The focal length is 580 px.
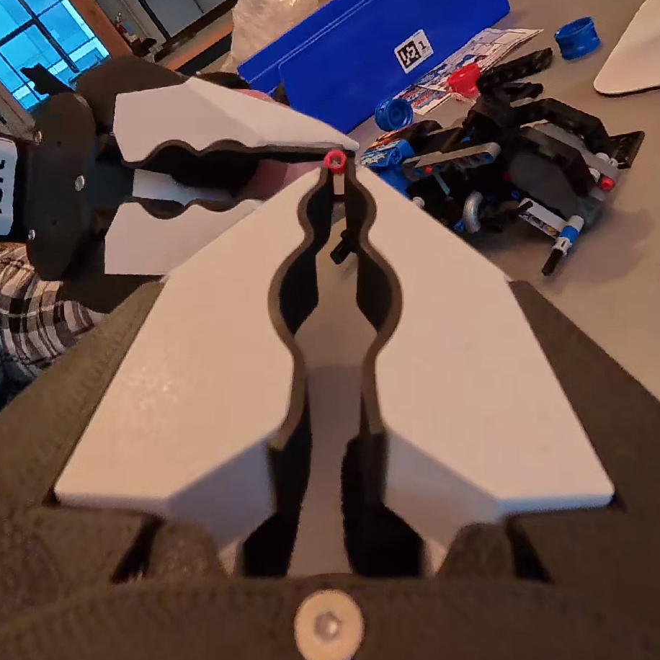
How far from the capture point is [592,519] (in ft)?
0.22

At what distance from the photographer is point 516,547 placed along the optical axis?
65mm

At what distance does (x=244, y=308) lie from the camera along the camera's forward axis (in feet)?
0.29

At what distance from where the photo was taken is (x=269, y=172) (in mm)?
216

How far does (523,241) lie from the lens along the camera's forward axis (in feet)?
1.02

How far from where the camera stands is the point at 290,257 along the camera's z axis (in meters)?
0.10

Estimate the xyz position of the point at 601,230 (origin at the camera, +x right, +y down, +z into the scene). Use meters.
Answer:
(0.136, -0.053, 0.284)

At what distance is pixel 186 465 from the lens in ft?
0.23

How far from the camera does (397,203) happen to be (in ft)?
0.37

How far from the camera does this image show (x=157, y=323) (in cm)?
8.7
